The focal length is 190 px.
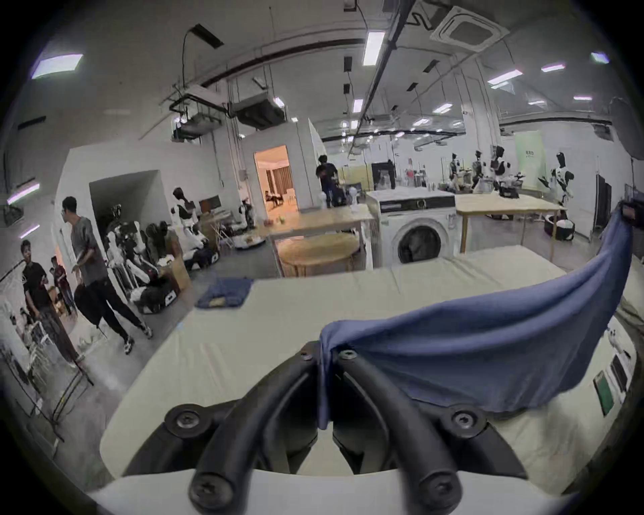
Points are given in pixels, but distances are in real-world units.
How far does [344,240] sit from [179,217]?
2.93 metres

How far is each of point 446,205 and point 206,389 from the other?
1.58 meters

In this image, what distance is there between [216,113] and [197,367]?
6159mm

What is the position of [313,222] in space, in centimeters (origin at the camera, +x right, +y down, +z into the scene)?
(-6.5, -26.8, 141.6)

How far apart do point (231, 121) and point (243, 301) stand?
6331mm

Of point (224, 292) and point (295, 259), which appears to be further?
point (295, 259)

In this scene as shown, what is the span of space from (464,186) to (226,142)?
289.58 inches

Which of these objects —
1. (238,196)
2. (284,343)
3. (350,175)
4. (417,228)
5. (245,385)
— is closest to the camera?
(245,385)

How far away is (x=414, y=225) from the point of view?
1193 mm

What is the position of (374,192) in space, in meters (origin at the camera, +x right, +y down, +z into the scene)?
(0.450, -0.570, 1.563)

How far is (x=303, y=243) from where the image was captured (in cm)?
192.5

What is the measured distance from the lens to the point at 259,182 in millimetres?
5811

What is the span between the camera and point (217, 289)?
2.908ft

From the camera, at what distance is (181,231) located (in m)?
2.92

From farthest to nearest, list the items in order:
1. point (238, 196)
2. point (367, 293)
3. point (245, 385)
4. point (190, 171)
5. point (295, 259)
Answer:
point (238, 196) > point (190, 171) > point (295, 259) > point (367, 293) > point (245, 385)

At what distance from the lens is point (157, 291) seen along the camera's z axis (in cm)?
179.5

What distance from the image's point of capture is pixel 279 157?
571.7 centimetres

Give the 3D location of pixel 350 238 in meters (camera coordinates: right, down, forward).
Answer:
(0.268, -0.183, 1.797)

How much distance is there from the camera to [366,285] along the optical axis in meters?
0.81

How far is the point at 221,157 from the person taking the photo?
477.8 cm

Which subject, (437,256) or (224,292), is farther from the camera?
(437,256)

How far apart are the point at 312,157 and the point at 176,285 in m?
5.10

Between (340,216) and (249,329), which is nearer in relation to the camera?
(249,329)
